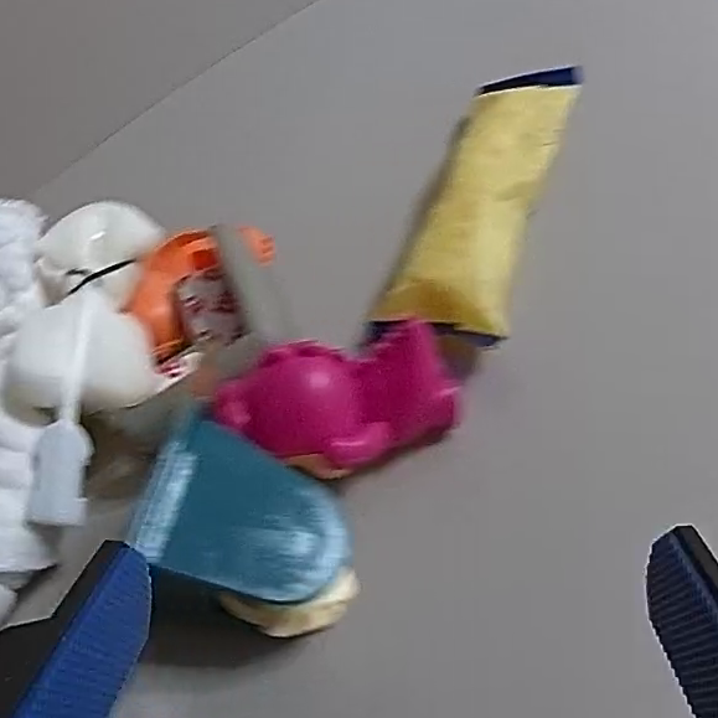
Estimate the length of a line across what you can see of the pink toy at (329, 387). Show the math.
Actual size ~ 3.7 cm
Endpoints: (310, 341), (363, 465)
Size in the image = sqrt((363 - 310)**2 + (465 - 341)**2) = 135 px
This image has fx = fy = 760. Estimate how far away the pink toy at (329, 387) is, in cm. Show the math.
Depth = focal length * actual size / size in the image = 760 * 3.7 / 135 = 20.8 cm
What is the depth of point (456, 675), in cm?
17.7
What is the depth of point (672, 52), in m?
0.340
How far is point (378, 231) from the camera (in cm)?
29.9
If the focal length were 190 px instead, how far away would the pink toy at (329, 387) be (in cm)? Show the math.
Depth = focal length * actual size / size in the image = 190 * 3.7 / 135 = 5.2 cm
